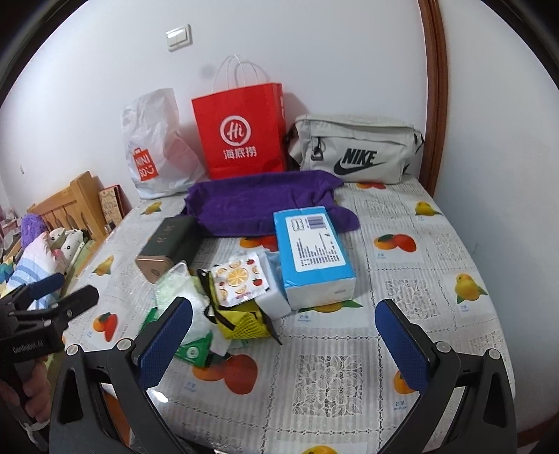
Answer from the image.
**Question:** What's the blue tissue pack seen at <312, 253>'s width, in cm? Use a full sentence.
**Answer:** The true width of the blue tissue pack seen at <312, 253> is 9 centimetres.

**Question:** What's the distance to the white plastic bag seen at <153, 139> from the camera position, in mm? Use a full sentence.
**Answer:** Measured from the camera, the white plastic bag seen at <153, 139> is 461 millimetres away.

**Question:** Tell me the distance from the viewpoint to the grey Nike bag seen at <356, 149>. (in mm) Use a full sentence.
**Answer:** The depth of the grey Nike bag seen at <356, 149> is 496 millimetres.

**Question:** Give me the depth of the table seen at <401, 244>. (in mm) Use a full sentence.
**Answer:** The camera sees the table seen at <401, 244> at a depth of 355 millimetres.

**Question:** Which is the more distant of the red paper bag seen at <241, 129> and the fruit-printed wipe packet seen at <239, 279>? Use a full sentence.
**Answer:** For the red paper bag seen at <241, 129> versus the fruit-printed wipe packet seen at <239, 279>, the deeper object is the red paper bag.

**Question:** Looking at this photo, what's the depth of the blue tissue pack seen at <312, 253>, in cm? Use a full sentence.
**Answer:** The camera is separated from the blue tissue pack seen at <312, 253> by 28 centimetres.

